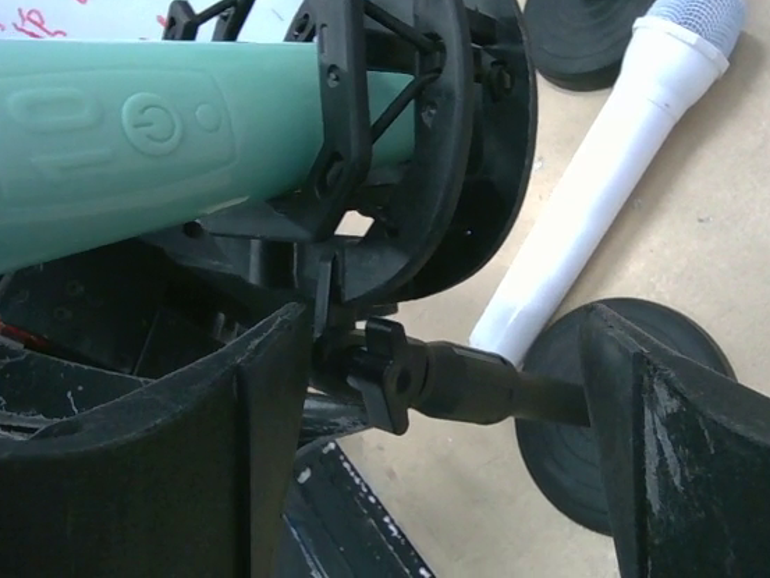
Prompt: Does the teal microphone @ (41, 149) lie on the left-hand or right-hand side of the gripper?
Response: left

